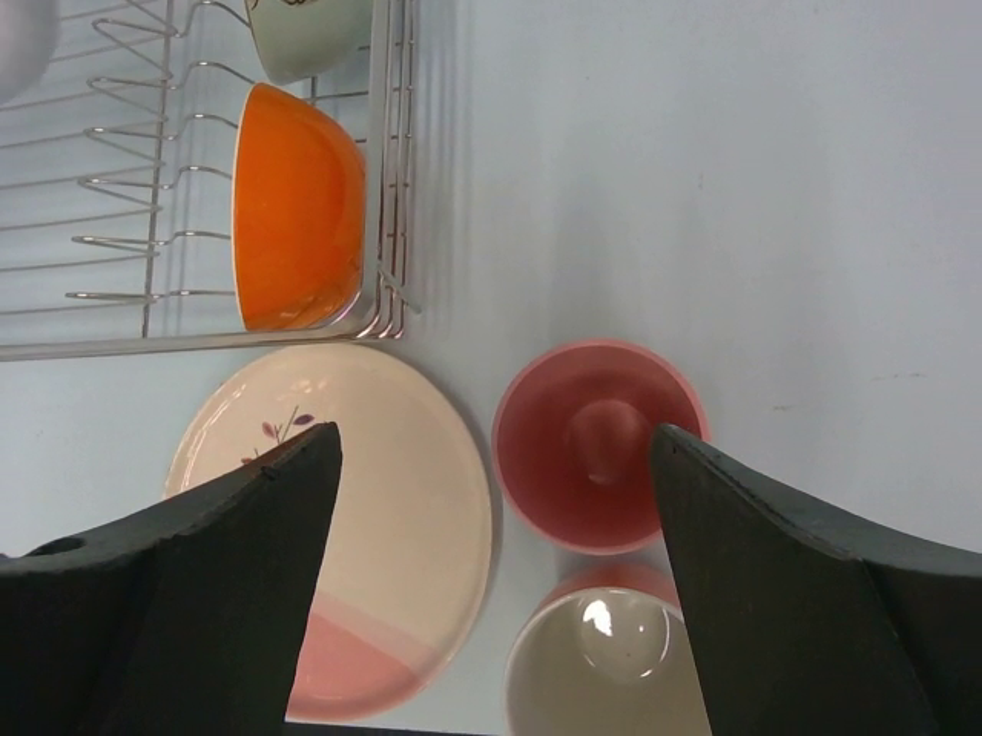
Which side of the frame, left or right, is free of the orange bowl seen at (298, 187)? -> Right.
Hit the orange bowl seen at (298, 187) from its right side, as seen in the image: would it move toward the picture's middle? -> No.
